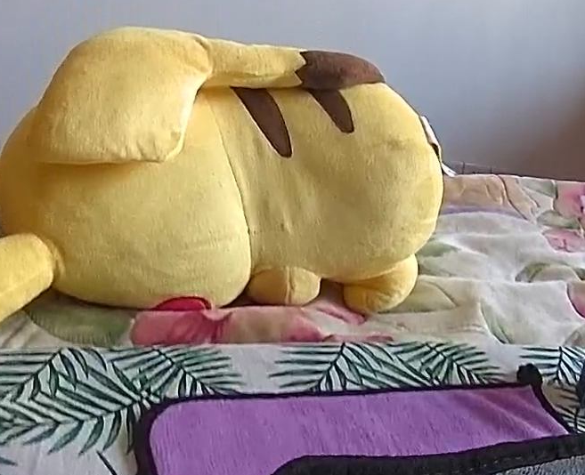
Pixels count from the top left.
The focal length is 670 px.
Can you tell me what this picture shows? A yellow Pikachu plush toy with brown markings lies on a floral blanket, with a leaf-patterned fabric and a black-edged purple cloth item in front of it.
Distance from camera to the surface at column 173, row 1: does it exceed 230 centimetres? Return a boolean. false
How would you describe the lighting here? Soft and fairly bright, like daylight.
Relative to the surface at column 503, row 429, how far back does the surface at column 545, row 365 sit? 9.4 centimetres
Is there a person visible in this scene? No, there is nobody in view.
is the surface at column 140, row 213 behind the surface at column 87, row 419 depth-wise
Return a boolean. true
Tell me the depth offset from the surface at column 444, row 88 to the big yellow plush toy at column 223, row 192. -108.7 centimetres
